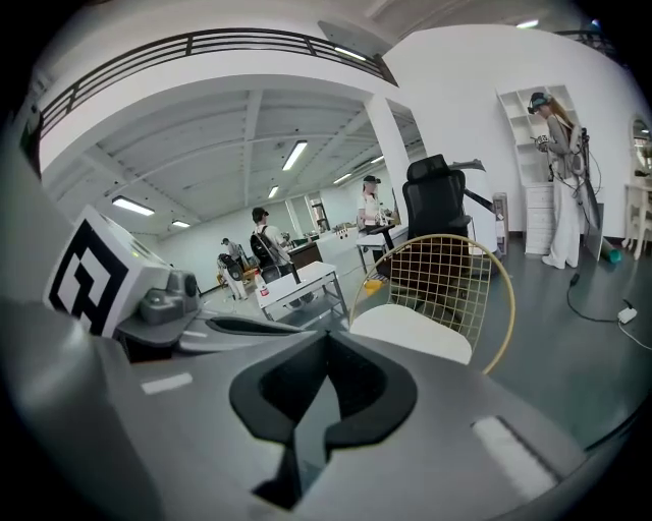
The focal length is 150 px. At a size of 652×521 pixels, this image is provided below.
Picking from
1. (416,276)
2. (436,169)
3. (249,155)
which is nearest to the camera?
(416,276)

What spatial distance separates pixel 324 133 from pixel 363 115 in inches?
35.03

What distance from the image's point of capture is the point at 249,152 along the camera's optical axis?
2.147 metres

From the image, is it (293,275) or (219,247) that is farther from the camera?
(219,247)

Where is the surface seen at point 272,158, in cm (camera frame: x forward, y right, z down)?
(302.3, -127.3, -221.7)

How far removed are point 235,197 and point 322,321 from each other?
16.431 feet

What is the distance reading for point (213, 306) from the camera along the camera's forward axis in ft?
11.332

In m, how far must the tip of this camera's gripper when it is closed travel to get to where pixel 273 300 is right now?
1.085

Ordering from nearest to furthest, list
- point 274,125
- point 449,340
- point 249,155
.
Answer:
point 449,340, point 274,125, point 249,155

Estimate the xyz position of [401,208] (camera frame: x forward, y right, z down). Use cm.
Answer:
(192.0, 98.8, -65.1)

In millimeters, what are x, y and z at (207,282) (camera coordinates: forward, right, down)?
(5010, -4704, 1021)

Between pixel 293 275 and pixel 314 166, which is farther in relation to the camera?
pixel 314 166

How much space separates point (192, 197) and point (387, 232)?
14.850 ft

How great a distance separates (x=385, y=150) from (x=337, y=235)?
2.815 meters

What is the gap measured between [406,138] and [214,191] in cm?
565.2

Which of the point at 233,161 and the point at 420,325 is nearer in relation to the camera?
the point at 420,325

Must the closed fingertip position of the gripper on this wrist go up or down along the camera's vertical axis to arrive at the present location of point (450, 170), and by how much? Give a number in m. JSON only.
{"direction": "up", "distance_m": 0.651}

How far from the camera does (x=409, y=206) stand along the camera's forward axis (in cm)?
117.4

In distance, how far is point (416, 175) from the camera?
3.408 feet

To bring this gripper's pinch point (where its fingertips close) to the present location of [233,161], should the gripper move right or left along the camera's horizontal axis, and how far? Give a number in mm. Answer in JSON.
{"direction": "left", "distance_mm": 1857}

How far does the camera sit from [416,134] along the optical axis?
340.3cm

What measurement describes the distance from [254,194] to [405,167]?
15.719 feet

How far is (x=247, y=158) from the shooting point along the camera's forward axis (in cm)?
235.3

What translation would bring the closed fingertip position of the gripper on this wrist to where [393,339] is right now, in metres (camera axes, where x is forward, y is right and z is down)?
(0.354, 0.226, 0.229)

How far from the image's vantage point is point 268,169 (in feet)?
11.571

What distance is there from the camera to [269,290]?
1.266 meters

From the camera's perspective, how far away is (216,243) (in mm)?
5040
